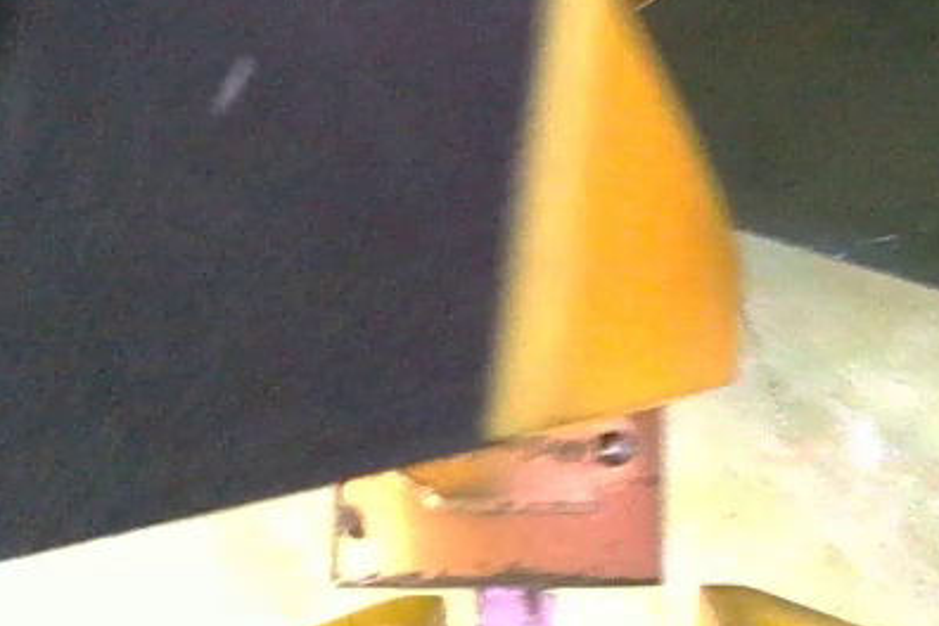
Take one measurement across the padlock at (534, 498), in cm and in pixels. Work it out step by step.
Real size ≈ 2.9 cm
Edges: (334, 502), (661, 497)
Size in the image = √((661 - 334)² + (502 - 497)²) = 327 px
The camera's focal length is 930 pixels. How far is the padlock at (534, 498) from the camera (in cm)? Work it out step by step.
Distance = focal length × real size / size in the image = 930 × 2.9 / 327 = 8.2 cm
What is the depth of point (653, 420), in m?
0.086
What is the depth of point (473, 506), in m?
0.079
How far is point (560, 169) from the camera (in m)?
0.062
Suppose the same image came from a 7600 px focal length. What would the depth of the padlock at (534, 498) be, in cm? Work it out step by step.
Distance = focal length × real size / size in the image = 7600 × 2.9 / 327 = 67.4 cm
